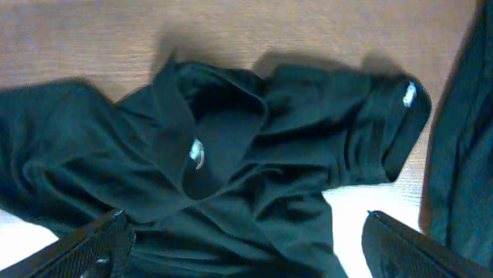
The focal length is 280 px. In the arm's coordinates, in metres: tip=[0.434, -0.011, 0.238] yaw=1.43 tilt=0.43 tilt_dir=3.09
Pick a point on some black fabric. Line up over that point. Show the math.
Black fabric: at (306, 131)
Where the gripper would land: (254, 156)
Gap right in the image ≈ 0.059 m
Gap up in the image ≈ 0.027 m
Image right, in the arm's axes = (cos(yaw), sin(yaw)) = (cos(1.43), sin(1.43)) = (0.140, 0.990)
Image up, in the arm's axes = (-sin(yaw), cos(yaw)) = (-0.990, 0.140)
Move = gap right · image right + gap up · image up = 0.059 · (0.140, 0.990) + 0.027 · (-0.990, 0.140) = (-0.018, 0.062) m
Goal = tip + move = (0.434, -0.011) + (-0.018, 0.062) = (0.416, 0.051) m
Distance to move = √((-0.018)² + 0.062²) = 0.065 m
Already lined up (within 0.02 m)? 0.065 ≥ 0.02, so no
